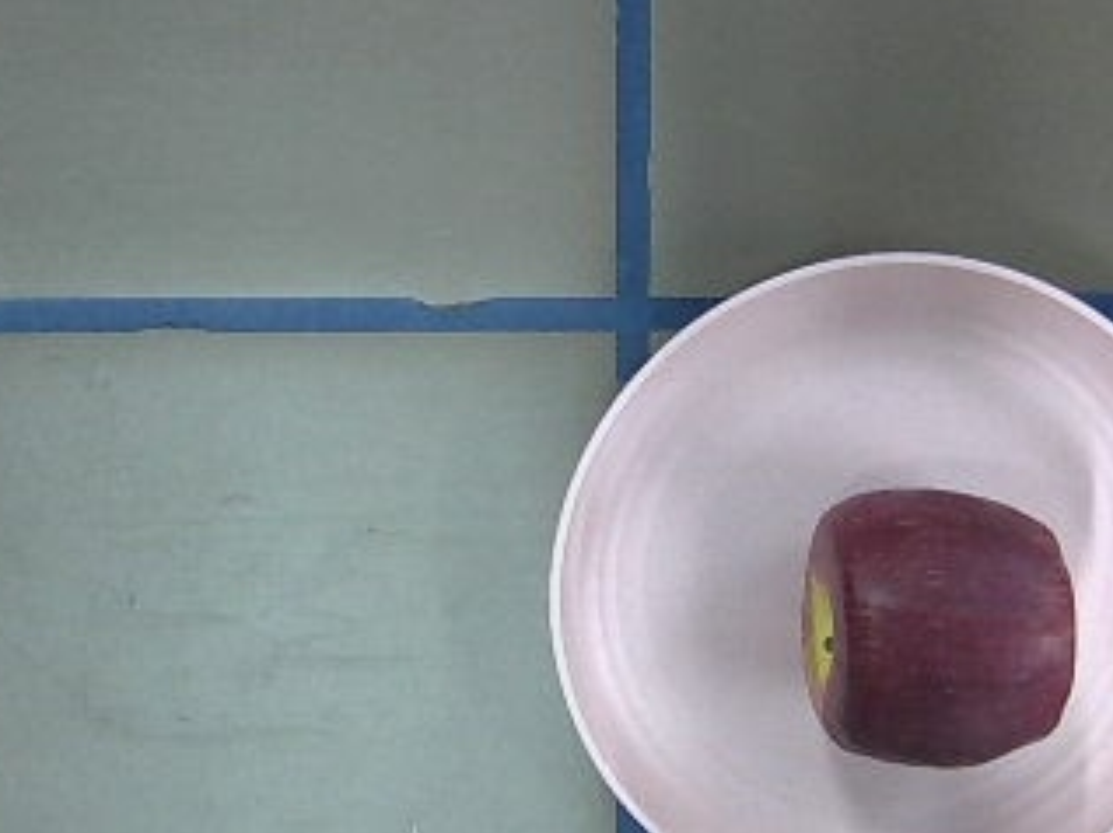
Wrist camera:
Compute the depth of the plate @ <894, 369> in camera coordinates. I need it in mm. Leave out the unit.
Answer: 478
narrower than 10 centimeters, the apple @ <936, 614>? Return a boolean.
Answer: true
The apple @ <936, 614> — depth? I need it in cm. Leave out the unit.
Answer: 41.4
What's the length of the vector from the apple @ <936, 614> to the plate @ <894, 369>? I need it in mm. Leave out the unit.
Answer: 93
